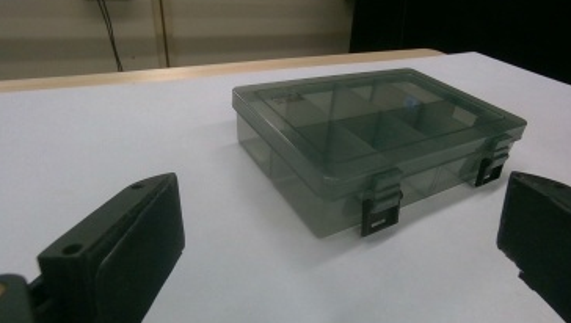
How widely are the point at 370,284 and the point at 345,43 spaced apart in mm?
1818

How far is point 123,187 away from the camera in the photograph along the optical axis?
23.0 cm

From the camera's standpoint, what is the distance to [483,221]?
0.739 feet

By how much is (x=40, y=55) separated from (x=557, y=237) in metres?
1.507

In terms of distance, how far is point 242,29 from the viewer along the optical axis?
154.4 centimetres

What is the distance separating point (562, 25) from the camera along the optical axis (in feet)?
2.743

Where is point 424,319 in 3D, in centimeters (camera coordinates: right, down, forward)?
(6.8, 7.7, 16.1)

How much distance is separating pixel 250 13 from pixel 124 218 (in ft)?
5.256

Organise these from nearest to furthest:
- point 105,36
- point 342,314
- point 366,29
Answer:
point 342,314
point 105,36
point 366,29

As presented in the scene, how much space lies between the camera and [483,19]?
1.032m

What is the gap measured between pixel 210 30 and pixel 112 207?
1.551 metres

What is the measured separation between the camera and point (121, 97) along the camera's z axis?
34.0 cm

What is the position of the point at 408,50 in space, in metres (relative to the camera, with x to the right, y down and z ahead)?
(0.245, -0.220, 0.665)

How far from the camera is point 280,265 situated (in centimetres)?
18.4

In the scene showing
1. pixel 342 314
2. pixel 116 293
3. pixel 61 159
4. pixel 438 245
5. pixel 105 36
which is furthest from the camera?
pixel 105 36

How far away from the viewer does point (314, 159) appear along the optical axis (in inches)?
7.53

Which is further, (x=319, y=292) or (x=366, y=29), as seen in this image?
(x=366, y=29)

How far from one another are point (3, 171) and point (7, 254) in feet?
0.273

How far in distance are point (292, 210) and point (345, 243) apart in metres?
0.041

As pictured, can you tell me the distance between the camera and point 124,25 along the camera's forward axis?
1.310 metres

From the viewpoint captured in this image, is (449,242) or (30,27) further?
(30,27)

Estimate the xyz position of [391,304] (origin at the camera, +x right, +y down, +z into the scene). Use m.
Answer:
(0.053, 0.072, 0.167)

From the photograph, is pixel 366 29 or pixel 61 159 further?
pixel 366 29
